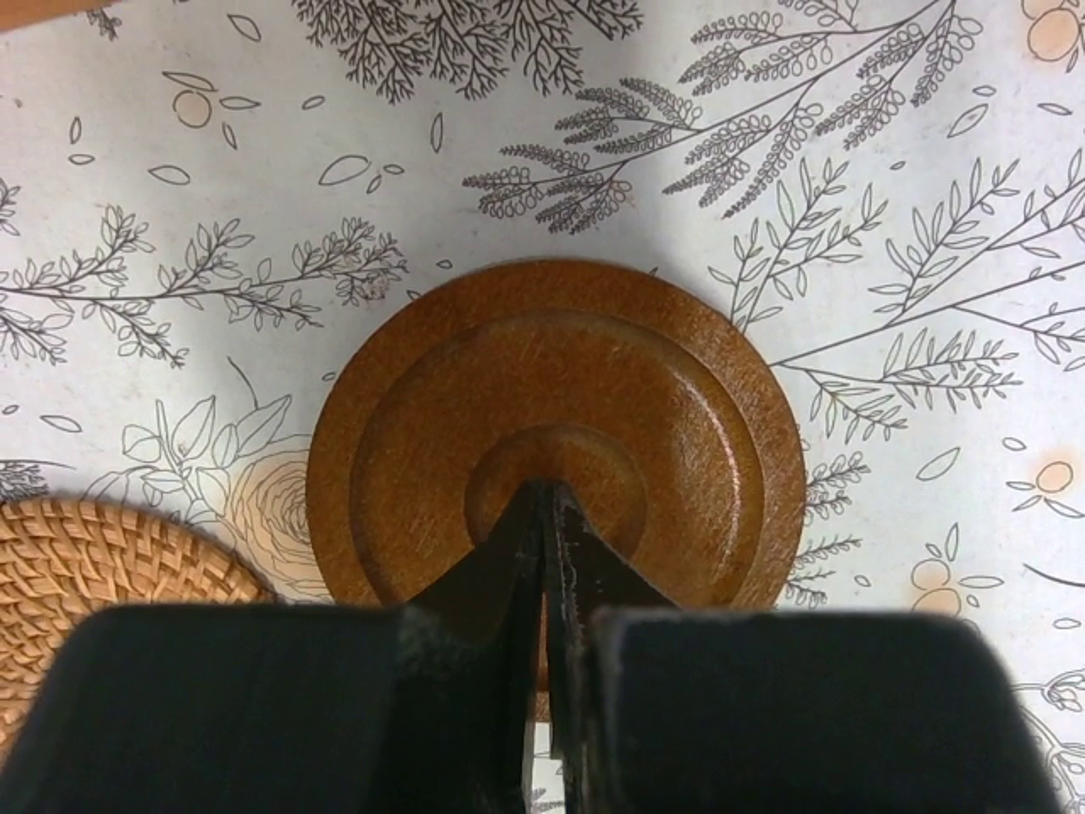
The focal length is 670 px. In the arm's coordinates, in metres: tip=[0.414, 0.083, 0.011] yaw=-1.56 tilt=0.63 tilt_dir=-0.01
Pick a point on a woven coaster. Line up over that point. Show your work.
Woven coaster: pixel (77, 558)
Spot straight below the gripper: (545, 486)
Error right in the picture: about -0.108 m
Error up in the picture: about -0.014 m
Picture right, in the arm's axes = (cos(yaw), sin(yaw)) = (cos(-1.56), sin(-1.56)) = (0.011, -1.000)
Picture up, in the arm's axes = (-sin(yaw), cos(yaw)) = (1.000, 0.011)
Move = error right * picture right + error up * picture up = -0.108 * (0.011, -1.000) + (-0.014) * (1.000, 0.011) = (-0.015, 0.108) m
Target = tip + move = (0.414, 0.083) + (-0.015, 0.108) = (0.399, 0.191) m
Length of the move = sqrt((-0.015)^2 + 0.108^2) = 0.109 m
Lined up before moving (within 0.02 m)? 0.109 >= 0.02, so no
